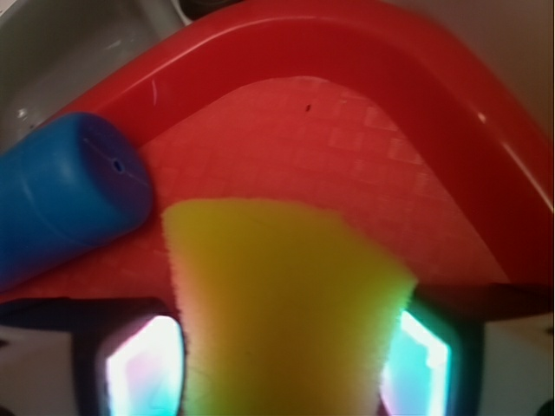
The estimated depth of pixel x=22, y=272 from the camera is 83 mm.
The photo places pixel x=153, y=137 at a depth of 105 mm.
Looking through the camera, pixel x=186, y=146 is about 102 mm away.
